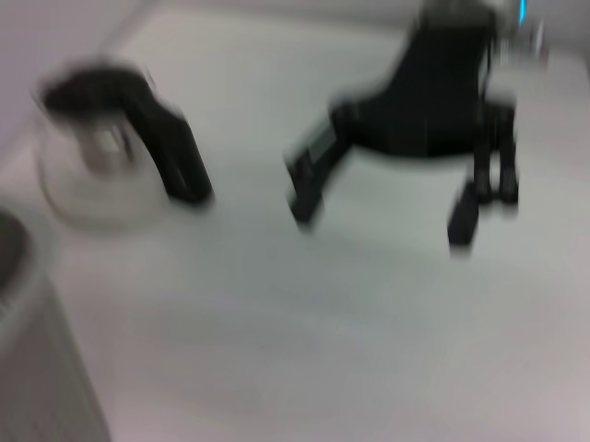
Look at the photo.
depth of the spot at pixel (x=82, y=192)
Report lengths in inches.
The depth is 19.1 inches.
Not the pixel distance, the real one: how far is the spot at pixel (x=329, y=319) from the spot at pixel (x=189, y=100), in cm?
About 31.5 centimetres apart.
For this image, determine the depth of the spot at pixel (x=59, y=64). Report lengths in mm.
The spot at pixel (x=59, y=64) sits about 613 millimetres away.
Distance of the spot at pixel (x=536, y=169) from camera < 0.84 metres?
Yes.
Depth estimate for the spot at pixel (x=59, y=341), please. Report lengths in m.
0.247 metres, roughly.
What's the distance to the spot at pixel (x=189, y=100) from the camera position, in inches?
Roughly 24.1 inches from the viewpoint.
